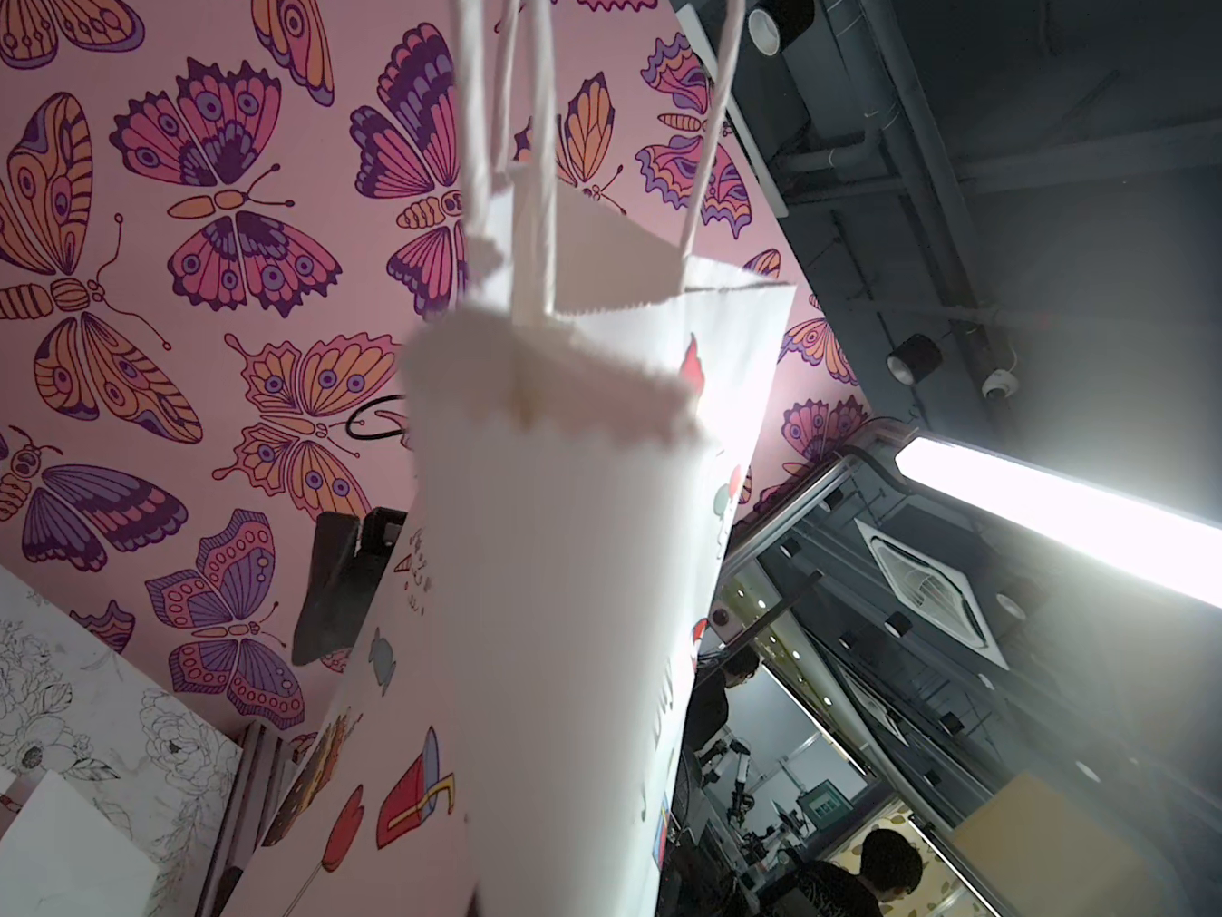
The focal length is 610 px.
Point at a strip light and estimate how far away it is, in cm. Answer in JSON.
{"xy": [1086, 514], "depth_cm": 59.1}
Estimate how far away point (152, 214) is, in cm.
60.9
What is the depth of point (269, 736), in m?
0.787
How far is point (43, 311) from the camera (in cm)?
61.1
